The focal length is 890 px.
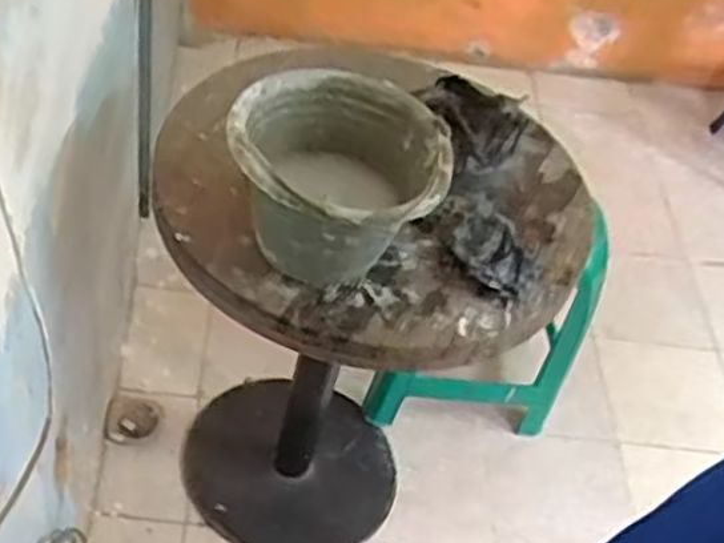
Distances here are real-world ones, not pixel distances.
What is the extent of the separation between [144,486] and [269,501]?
0.247 meters

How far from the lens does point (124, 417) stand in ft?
5.813

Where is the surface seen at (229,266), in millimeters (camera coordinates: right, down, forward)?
(-164, -4, 1074)

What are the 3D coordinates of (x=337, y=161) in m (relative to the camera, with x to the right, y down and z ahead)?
(-0.035, -0.130, 1.120)

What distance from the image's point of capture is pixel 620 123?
284.2 cm

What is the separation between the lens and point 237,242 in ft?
3.650

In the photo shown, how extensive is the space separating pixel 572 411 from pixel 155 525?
3.004 ft

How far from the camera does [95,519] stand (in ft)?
5.164

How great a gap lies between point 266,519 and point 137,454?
11.56 inches

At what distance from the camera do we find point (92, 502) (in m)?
1.586

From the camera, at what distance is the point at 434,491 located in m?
1.775

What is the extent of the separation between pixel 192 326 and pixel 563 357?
2.630 ft

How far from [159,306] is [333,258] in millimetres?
1067

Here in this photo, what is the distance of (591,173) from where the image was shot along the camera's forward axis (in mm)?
2589

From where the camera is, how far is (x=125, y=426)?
5.767 ft

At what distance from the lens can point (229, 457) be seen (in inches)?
68.40

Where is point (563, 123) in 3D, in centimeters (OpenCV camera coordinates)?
(56.7, -41.3, 276.6)
